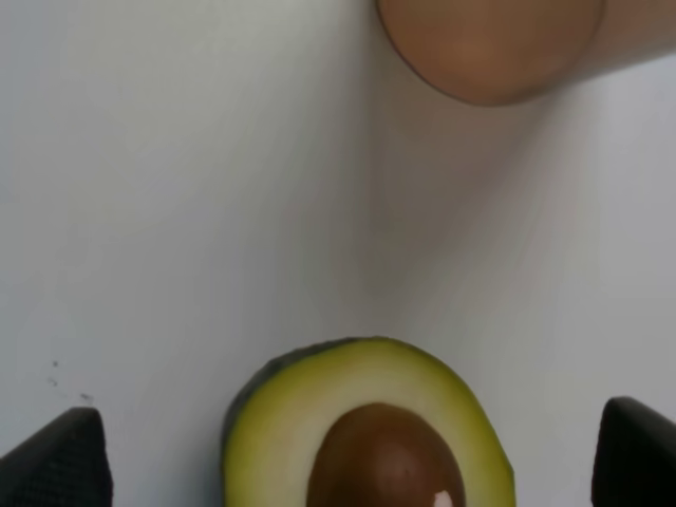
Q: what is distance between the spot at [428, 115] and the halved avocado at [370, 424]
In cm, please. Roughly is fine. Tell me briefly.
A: Looks like 8 cm.
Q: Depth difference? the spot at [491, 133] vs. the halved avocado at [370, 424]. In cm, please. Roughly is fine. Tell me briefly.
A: The spot at [491, 133] sits 4 cm further back.
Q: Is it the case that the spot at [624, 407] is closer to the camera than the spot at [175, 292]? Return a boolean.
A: True
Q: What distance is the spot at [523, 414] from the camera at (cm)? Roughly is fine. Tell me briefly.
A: Somewhere near 18 cm.
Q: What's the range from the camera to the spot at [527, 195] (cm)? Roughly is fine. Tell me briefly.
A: Around 18 cm.
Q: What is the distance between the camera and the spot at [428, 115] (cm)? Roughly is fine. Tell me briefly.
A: It's about 17 cm away.
